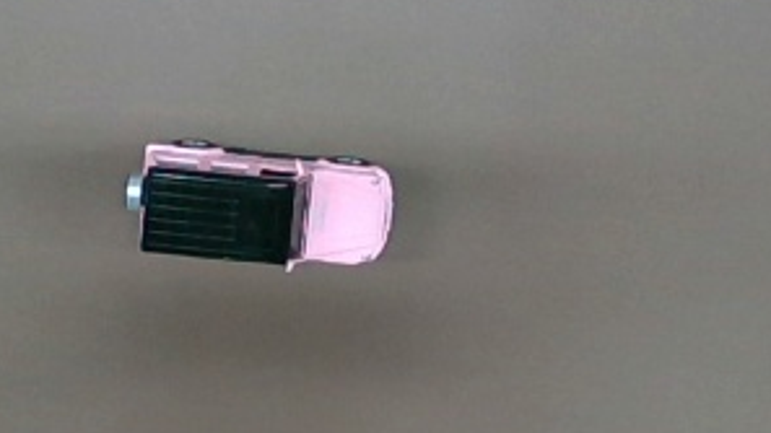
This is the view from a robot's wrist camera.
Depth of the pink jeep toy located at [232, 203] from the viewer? 18.9 inches
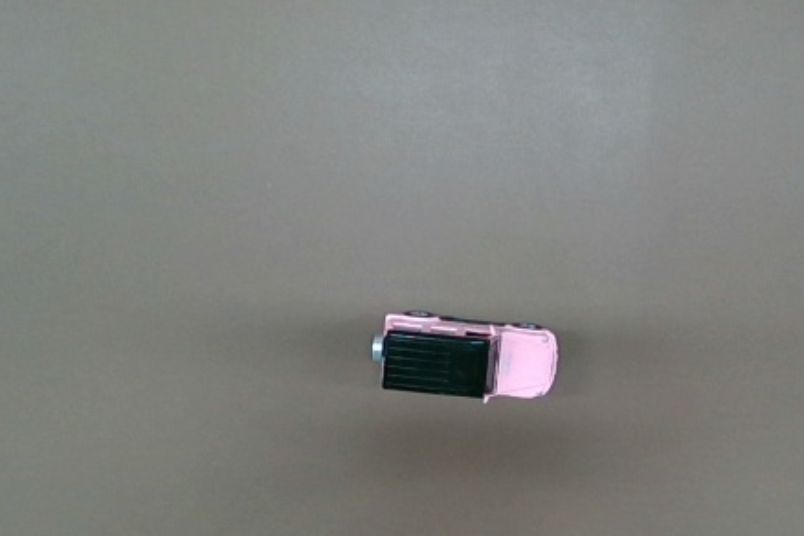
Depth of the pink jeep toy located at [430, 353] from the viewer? 19.1 inches
